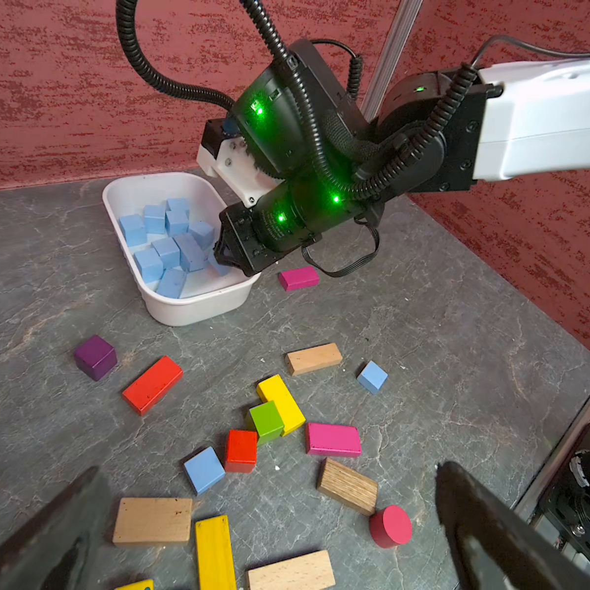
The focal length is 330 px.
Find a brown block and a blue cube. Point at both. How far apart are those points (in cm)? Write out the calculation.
Brown block: pixel (346, 486), depth ≈ 34.2 cm
Blue cube: pixel (133, 226), depth ≈ 48.4 cm
Difference across the image ≈ 39.4 cm
Depth difference = 48.4 - 34.2 = 14.2 cm
Straight-line distance = √(difference across the image² + depth difference²) = √(39.4² + 14.2²) = 41.9 cm
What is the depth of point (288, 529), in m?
0.318
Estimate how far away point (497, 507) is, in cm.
7.4
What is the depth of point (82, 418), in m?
0.338
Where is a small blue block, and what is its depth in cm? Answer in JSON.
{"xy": [205, 470], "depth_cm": 32.1}
